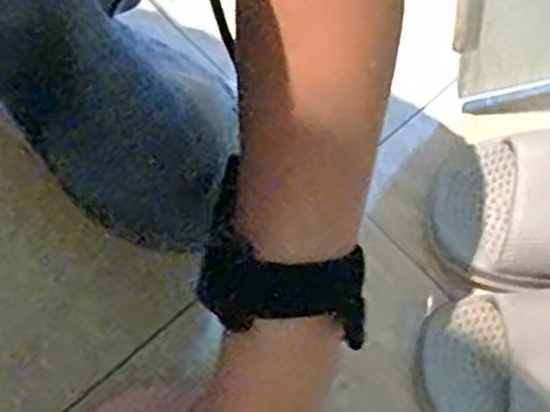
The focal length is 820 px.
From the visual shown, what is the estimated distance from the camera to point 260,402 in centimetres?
32.4

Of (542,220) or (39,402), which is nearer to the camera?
(542,220)

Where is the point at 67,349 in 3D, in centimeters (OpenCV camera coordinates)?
(-12.3, 8.7, 56.1)

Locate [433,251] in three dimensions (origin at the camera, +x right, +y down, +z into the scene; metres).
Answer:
(0.103, 0.030, 0.524)

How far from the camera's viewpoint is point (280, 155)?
29.8 centimetres

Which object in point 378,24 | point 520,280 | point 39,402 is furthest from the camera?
point 39,402

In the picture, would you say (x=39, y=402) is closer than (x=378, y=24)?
No

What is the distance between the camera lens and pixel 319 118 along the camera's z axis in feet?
0.937

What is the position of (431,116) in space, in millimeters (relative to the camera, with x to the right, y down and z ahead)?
(110, -63, 566)

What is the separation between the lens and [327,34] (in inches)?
11.15

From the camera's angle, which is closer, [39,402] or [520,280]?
[520,280]

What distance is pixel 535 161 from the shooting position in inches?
19.60

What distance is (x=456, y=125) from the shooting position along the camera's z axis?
56.1 centimetres

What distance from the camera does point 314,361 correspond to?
32.4cm

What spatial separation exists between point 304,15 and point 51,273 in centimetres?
34.6

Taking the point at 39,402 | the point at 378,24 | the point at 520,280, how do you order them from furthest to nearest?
the point at 39,402, the point at 520,280, the point at 378,24

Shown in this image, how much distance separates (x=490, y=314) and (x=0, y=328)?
0.998 ft

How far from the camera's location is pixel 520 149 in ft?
1.657

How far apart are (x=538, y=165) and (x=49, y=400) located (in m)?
0.330

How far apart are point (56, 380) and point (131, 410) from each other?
8.1 centimetres

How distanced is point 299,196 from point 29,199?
0.329 m

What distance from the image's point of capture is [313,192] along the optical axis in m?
0.295
